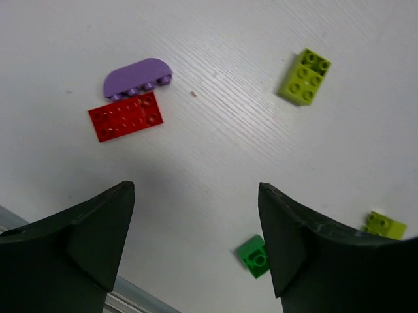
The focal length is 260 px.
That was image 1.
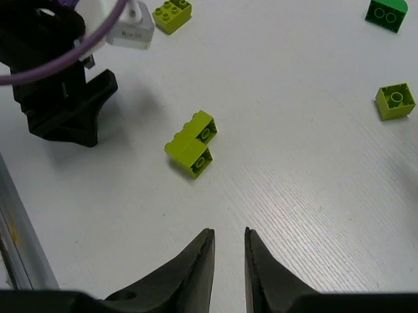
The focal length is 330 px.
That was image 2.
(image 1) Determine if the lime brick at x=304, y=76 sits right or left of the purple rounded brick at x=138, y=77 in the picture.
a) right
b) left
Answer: a)
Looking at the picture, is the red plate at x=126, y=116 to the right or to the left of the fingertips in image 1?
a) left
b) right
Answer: a)
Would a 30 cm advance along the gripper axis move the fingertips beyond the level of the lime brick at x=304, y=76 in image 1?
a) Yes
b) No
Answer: a)
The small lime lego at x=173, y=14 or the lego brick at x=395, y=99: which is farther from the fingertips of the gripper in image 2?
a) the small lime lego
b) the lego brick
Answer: a)
